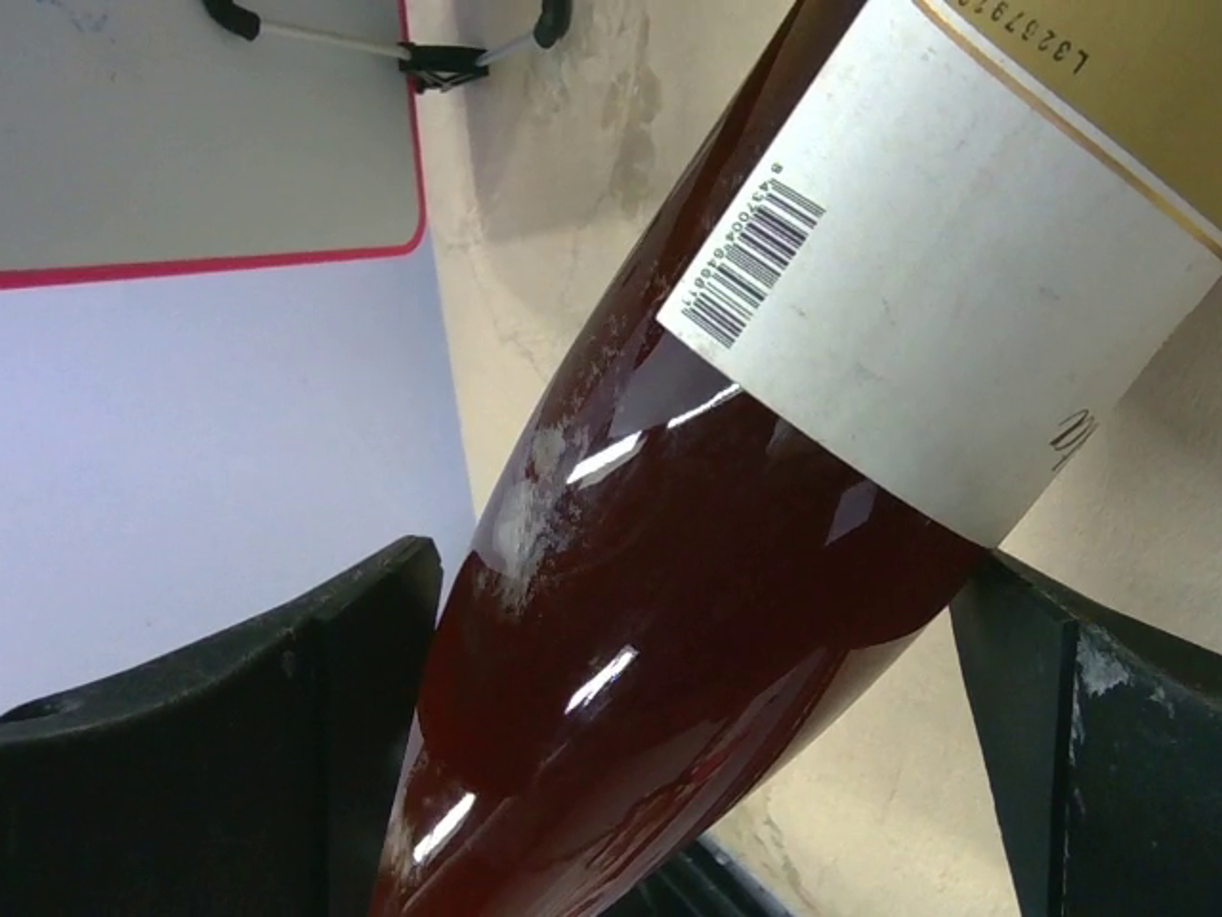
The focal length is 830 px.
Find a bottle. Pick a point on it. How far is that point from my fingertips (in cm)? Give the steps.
Where the fingertips would meet: at (695, 557), depth ≈ 15.0 cm
Bottle: at (984, 180), depth ≈ 9.1 cm
Ahead = object depth − fingertip depth = 9.1 − 15.0 = -5.9 cm
Right of the fingertips ≈ 3.2 cm
Down from the fingertips ≈ -4.7 cm
Straight-line distance = √(ahead² + right² + down²) = √((-5.9)² + 3.2² + (-4.7)²) = 8.2 cm
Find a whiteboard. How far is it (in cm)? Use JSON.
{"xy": [113, 144], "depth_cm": 28.6}
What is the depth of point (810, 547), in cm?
10.4
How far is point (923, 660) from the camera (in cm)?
25.0
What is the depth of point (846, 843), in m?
0.31
